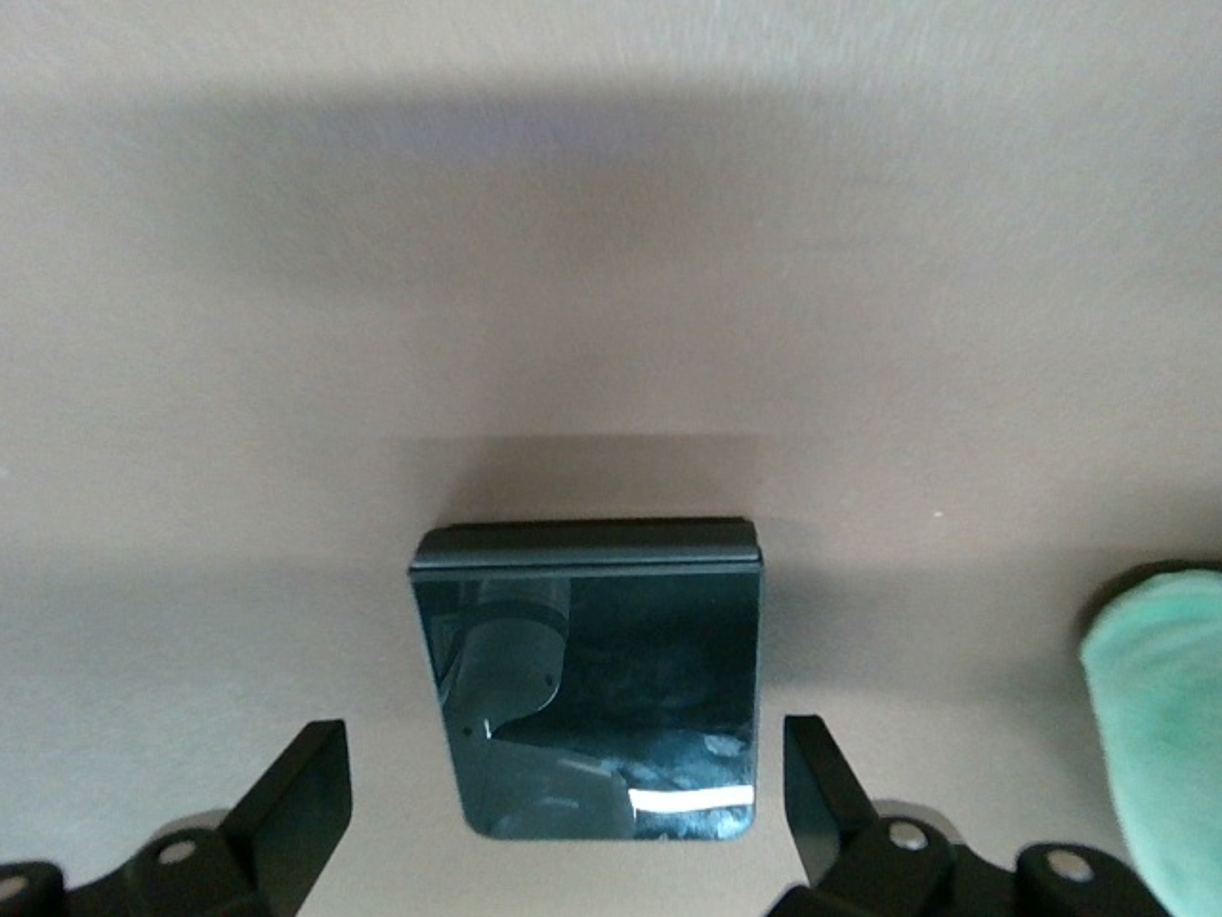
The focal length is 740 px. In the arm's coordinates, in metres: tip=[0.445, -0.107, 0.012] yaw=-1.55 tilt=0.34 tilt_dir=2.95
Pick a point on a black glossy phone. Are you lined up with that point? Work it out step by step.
Black glossy phone: pixel (592, 669)
Going straight down, the gripper lands at: (567, 730)
Offset right in the image ≈ 0.006 m
Offset up in the image ≈ 0.019 m
Image right, in the arm's axes = (cos(yaw), sin(yaw)) = (cos(-1.55), sin(-1.55)) = (0.021, -1.000)
Image up, in the arm's axes = (-sin(yaw), cos(yaw)) = (1.000, 0.021)
Move = offset right * image right + offset up * image up = 0.006 * (0.021, -1.000) + 0.019 * (1.000, 0.021) = (0.019, -0.006) m
Goal = tip + move = (0.445, -0.107) + (0.019, -0.006) = (0.464, -0.113) m
Distance to move = sqrt(0.019^2 + (-0.006)^2) = 0.01992 m
Lined up (within 0.02 m)? 0.01992 < 0.02, so yes
